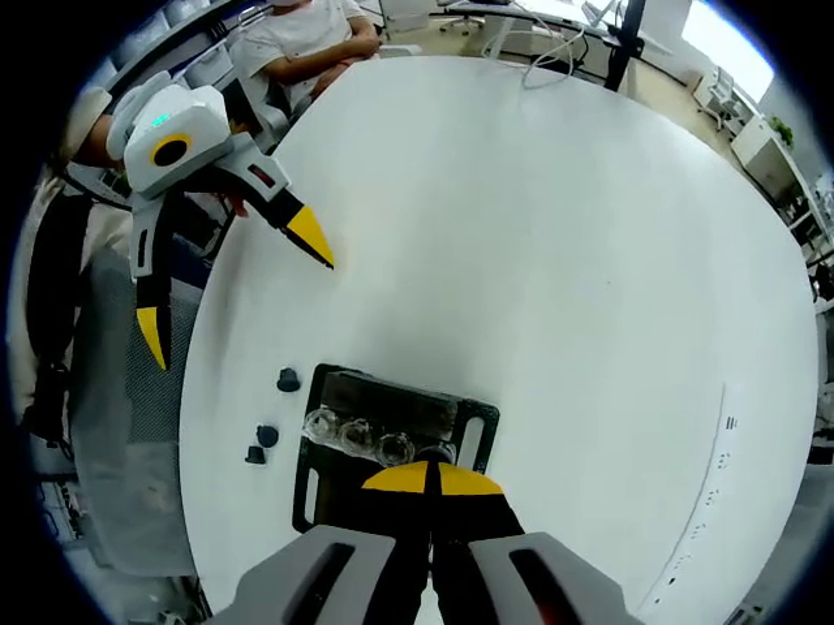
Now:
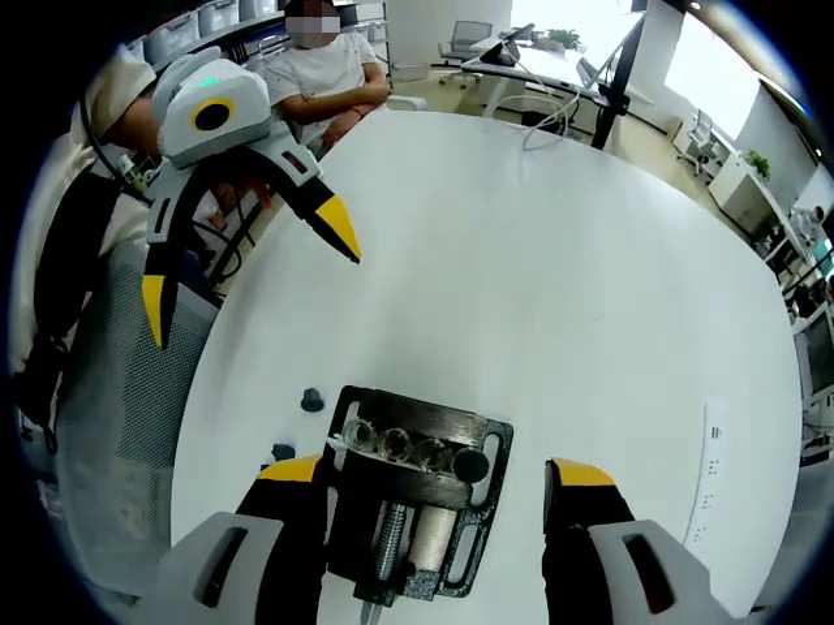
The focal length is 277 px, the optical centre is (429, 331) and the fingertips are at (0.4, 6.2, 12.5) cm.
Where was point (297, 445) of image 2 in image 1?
[279, 426]
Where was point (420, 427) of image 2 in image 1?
[387, 417]
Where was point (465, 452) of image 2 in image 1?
[426, 449]
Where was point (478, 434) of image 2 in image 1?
[448, 424]
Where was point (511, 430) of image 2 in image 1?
[497, 413]
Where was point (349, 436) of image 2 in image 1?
[312, 426]
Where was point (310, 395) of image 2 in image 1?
[286, 375]
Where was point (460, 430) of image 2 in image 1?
[430, 420]
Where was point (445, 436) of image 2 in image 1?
[412, 428]
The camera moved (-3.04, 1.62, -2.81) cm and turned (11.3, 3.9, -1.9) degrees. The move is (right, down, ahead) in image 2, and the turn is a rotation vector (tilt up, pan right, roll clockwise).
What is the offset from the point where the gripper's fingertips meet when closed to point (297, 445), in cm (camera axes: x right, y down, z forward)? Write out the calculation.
In image 1: (279, 426)
Lens distortion: too large to triangulate
Depth by eye ≈ 19.6 cm
Right of the camera ≈ -11.0 cm
Down from the camera ≈ 9.4 cm
From the fingertips = (right, down, depth) - fingertips = (-11.0, 9.4, 19.6) - (0.4, 6.2, 12.5) = (-11.4, 3.2, 7.1) cm
If I closed now, would that point be between the fingertips? no
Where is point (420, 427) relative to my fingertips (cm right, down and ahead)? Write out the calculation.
In image 1: (387, 417)
Lens distortion: small
With the camera's turn undone = (387, 417) rotated by (-11.3, -3.9, 1.9) degrees = (359, 481)
Disparity in x = 359 - 420 = -61 px
Pixels from centre = 359 - 429 = -70 px
Depth = (focal length * move right - pixels from centre * move ahead) / disparity = (277 * (-3.04) - (-70) * (-2.81)) / (-61) = (-842.08 - 196.7) / (-61) = -1038.78 / (-61) = 17.0 cm
Right of the camera ≈ -0.6 cm
Down from the camera ≈ 6.2 cm
From the fingertips = (right, down, depth) - fingertips = (-0.6, 6.2, 17.0) - (0.4, 6.2, 12.5) = (-1.0, 0.0, 4.5) cm
If I closed now, would that point be between the fingertips? no
